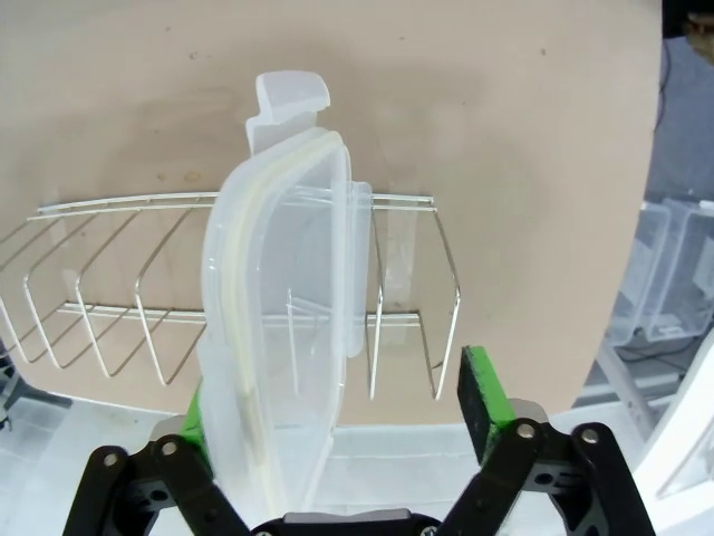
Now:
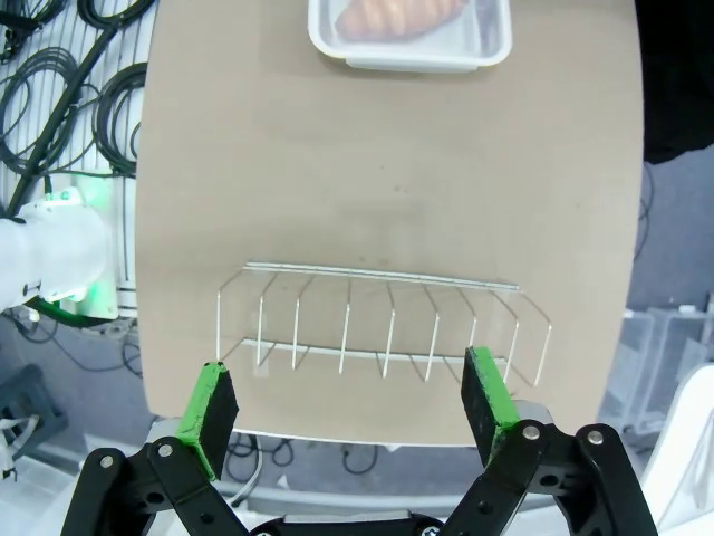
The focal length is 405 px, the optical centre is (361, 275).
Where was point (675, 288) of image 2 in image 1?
[694, 179]
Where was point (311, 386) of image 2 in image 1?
[153, 358]
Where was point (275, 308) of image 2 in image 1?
[82, 262]
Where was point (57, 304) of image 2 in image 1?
out of view
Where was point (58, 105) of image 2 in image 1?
out of view
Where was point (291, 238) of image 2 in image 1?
[74, 164]
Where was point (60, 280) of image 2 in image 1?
out of view
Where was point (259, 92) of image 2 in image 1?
out of view
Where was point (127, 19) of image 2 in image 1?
out of view
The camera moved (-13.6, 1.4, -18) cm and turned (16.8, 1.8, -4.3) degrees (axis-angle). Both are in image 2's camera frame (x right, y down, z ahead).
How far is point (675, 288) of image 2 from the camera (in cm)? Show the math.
In image 1: (694, 179)
Lens distortion: too large to triangulate
Depth by eye ≈ 132.2 cm
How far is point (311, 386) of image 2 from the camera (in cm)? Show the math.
In image 1: (153, 358)
Lens distortion: too large to triangulate
Depth by eye ≈ 45.0 cm
